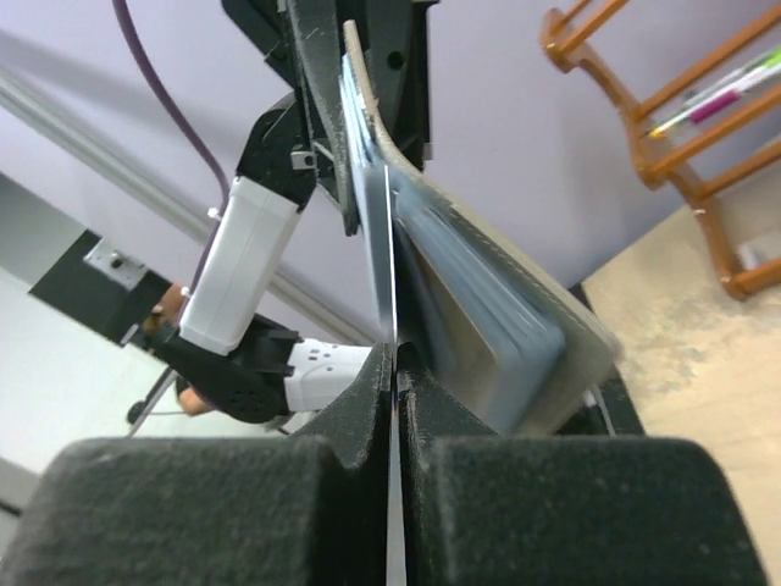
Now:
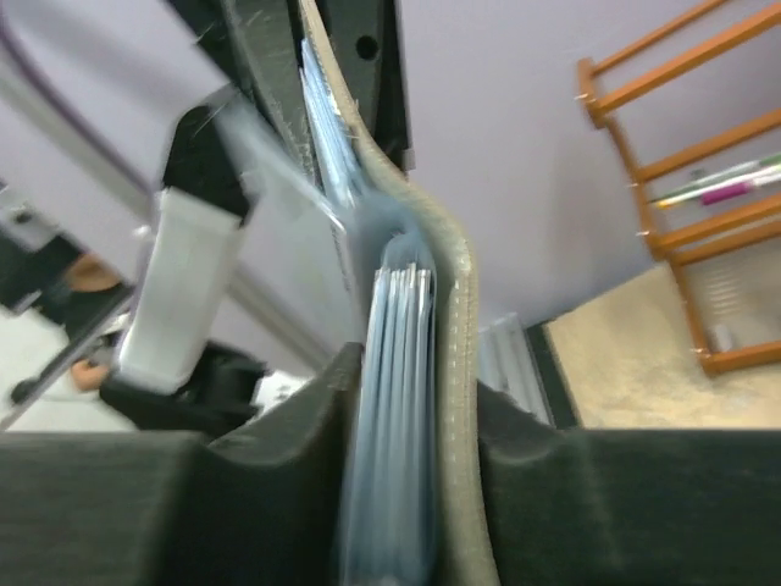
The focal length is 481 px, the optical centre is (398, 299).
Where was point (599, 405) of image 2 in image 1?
[633, 348]
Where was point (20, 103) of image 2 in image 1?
[91, 160]
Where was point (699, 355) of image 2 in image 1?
[723, 280]
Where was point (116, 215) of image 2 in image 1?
[185, 246]
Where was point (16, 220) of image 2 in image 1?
[112, 266]
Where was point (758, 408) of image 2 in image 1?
out of view
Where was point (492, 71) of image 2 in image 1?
[475, 45]
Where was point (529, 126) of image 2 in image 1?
[523, 89]
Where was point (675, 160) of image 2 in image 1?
[669, 89]
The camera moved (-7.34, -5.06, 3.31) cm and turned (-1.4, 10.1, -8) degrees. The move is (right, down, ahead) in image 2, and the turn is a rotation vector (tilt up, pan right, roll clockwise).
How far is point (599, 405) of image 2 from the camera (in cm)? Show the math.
In image 1: (633, 348)
Lens distortion: small
Corrected for the turn = (633, 348) rotated by (1.4, -10.1, 8) degrees = (528, 358)
Disparity in x = 528 − 599 = -71 px
Pixels from centre = 528 − 398 = 130 px
Depth = (focal length × move right − pixels from centre × move ahead) ÷ disparity = (481 × (-7.34) − 130 × 3.31) ÷ (-71) = (-3530.54 − 430.3) ÷ (-71) = -3960.84 ÷ (-71) = 55.8 cm
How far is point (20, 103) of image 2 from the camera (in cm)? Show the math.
In image 1: (91, 160)
Lens distortion: small
Corrected for the turn = (91, 160) rotated by (1.4, -10.1, 8) degrees = (-20, 72)
Disparity in x = -20 − 20 = -40 px
Pixels from centre = -20 − 398 = -418 px
Depth = (focal length × move right − pixels from centre × move ahead) ÷ disparity = (481 × (-7.34) − (-418) × 3.31) ÷ (-40) = (-3530.54 − (-1383.58)) ÷ (-40) = -2146.96 ÷ (-40) = 53.7 cm
